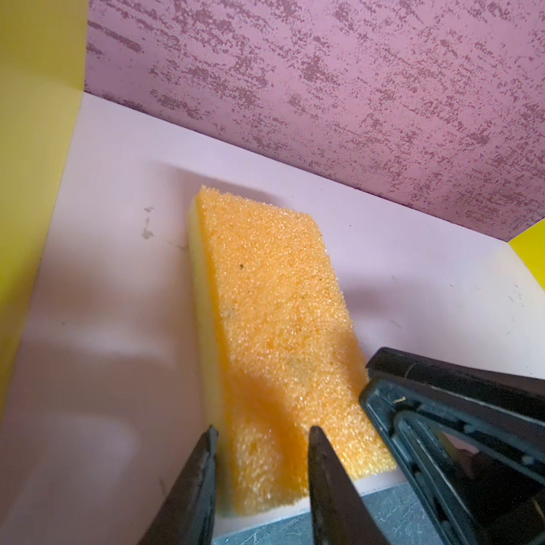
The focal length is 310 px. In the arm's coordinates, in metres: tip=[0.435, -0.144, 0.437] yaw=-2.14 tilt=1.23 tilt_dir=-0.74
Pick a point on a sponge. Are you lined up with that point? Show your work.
Sponge: pixel (282, 362)
Where the gripper would land if lowered straight down: (259, 448)
Gap right in the image ≈ 0.007 m
Gap up in the image ≈ 0.027 m
Image right, in the arm's axes = (cos(yaw), sin(yaw)) = (cos(-2.14), sin(-2.14)) = (-0.539, -0.842)
Image up, in the arm's axes = (-sin(yaw), cos(yaw)) = (0.842, -0.539)
Move = gap right × image right + gap up × image up = 0.007 × (-0.539, -0.842) + 0.027 × (0.842, -0.539) = (0.019, -0.020) m
Goal = tip + move = (0.435, -0.144) + (0.019, -0.020) = (0.454, -0.164) m
Distance to move = √(0.019² + (-0.020)²) = 0.028 m
Lined up (within 0.02 m)? 0.028 ≥ 0.02, so no
